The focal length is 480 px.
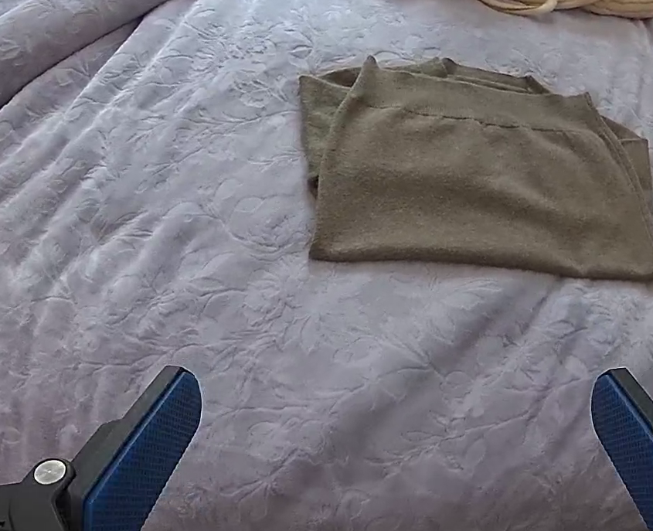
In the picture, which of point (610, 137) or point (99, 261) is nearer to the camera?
point (99, 261)

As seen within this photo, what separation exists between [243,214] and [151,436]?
403 mm

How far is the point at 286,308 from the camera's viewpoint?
438mm

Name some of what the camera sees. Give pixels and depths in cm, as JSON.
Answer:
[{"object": "lilac bedspread", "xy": [83, 186], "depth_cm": 48.1}, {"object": "folded olive-brown knit garment", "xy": [481, 178], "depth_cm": 50.0}]

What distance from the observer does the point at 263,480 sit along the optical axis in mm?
357

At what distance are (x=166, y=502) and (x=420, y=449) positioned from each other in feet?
0.715

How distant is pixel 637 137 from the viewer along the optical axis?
0.580 m

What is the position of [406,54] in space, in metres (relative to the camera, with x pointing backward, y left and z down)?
(-0.613, -0.106, -0.294)

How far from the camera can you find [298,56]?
59.3 centimetres

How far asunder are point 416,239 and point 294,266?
126mm

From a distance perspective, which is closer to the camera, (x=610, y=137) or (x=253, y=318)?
(x=253, y=318)

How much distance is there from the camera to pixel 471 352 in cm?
42.4

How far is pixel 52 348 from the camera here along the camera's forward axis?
15.63 inches

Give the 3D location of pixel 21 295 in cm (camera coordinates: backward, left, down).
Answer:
(-41.7, 31.5, 3.6)

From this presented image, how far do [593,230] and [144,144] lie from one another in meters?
0.537

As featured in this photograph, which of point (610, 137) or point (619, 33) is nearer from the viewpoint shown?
point (610, 137)

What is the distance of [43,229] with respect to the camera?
455 millimetres

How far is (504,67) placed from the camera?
2.022ft
